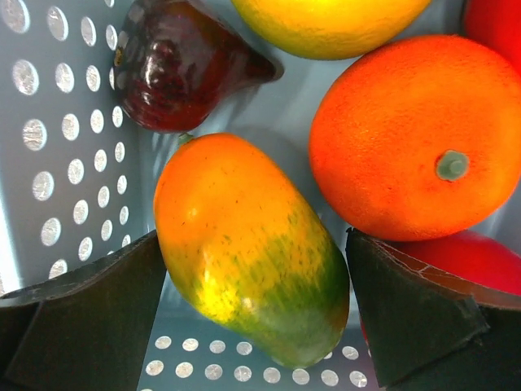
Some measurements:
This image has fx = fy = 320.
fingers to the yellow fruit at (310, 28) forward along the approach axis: 0.020 m
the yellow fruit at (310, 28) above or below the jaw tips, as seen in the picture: above
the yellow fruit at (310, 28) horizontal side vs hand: right
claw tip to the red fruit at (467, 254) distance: 0.086 m
